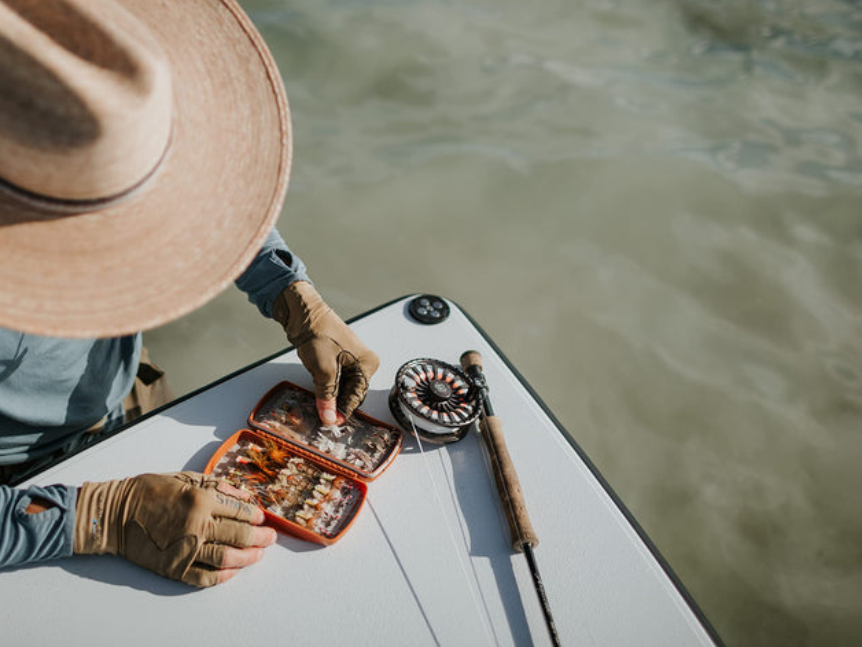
nearest pick (the tan fingerless glove at (162, 524), the hat crown at (48, 83))	the hat crown
the tan fingerless glove at (162, 524) estimated length	7.2 inches
the tan fingerless glove at (162, 524) width, estimated	4.0 inches
the reel spool at (434, 400) width, estimated	4.3 inches
